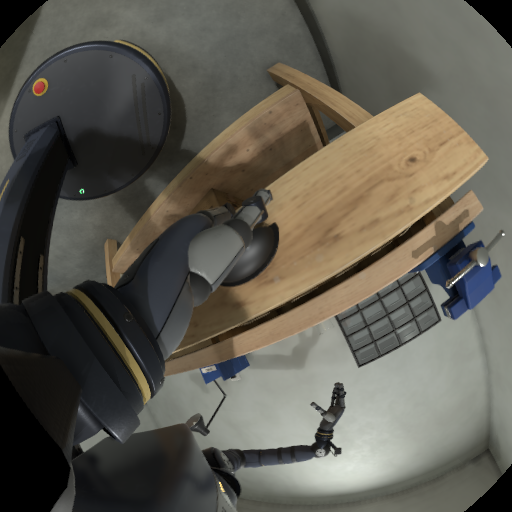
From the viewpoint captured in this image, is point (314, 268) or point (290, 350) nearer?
point (314, 268)

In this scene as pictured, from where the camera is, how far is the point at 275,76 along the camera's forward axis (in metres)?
0.568

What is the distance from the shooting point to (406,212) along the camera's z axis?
141 mm

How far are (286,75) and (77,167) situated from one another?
784 mm

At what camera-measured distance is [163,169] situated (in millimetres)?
850

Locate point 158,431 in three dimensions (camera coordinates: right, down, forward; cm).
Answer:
(-14.6, 26.4, 19.0)

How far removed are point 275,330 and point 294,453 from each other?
20.22 inches

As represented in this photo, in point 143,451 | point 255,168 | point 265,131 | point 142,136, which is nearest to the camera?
point 143,451

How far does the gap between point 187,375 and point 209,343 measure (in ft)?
3.731

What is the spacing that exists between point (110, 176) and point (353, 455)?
72.33 inches

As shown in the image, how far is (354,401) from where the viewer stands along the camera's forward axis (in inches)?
30.21

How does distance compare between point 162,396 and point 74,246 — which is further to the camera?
point 162,396

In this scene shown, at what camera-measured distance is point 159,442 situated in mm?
150

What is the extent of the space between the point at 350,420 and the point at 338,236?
1.184 metres

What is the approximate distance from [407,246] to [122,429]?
0.411 m

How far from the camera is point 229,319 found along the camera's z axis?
216mm

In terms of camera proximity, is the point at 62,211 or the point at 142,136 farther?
the point at 62,211

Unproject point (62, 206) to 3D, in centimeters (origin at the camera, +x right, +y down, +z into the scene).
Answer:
(-99.4, -25.4, 65.2)

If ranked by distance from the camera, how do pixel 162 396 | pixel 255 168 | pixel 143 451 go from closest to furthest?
pixel 143 451
pixel 255 168
pixel 162 396

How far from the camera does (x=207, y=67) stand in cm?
49.1

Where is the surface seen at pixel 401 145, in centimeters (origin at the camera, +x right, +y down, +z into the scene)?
(15.0, -11.4, 14.3)

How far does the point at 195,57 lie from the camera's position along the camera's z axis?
434 mm

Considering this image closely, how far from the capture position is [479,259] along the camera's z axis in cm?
15.8
